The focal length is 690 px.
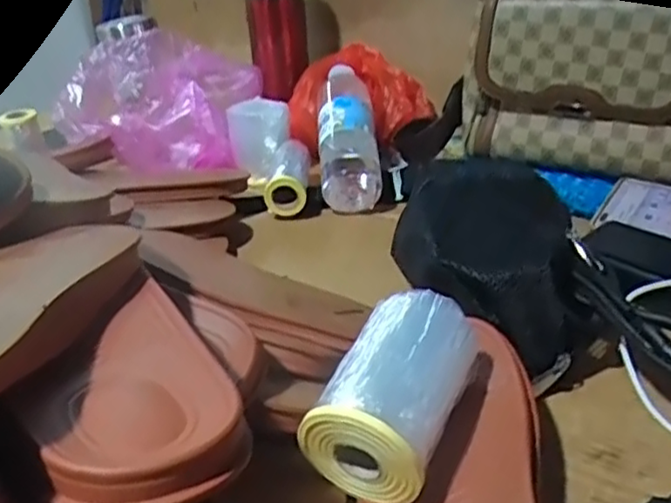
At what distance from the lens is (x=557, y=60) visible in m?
0.660

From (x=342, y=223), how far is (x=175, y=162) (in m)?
0.252

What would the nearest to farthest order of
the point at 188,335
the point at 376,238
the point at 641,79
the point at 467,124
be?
the point at 188,335, the point at 641,79, the point at 376,238, the point at 467,124

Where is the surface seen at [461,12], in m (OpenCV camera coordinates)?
(0.130, -0.248, 0.716)

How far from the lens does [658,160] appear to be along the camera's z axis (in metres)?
0.662

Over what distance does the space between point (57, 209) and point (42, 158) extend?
46.7 cm

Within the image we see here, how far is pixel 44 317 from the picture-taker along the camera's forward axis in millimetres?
277

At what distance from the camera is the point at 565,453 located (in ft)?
1.365

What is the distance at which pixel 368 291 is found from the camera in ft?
1.955

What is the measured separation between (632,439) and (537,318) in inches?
3.59

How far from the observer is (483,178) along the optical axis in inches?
22.69

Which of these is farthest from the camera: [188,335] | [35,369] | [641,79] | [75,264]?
[641,79]

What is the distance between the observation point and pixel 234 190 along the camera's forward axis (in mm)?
747

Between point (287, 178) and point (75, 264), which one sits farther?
point (287, 178)

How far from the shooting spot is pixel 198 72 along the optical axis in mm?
852

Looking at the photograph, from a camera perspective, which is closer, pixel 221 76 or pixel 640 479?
pixel 640 479

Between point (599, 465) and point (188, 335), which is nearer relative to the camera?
point (188, 335)

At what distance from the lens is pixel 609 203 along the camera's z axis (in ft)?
2.111

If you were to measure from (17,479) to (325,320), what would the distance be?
10.37 inches

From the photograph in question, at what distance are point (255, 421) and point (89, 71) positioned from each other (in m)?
0.535

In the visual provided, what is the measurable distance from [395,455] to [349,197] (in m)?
0.408

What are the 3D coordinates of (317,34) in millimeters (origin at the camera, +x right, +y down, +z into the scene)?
(-23, -280, 889)

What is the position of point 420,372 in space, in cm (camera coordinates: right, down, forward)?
(4.5, 6.5, 36.7)
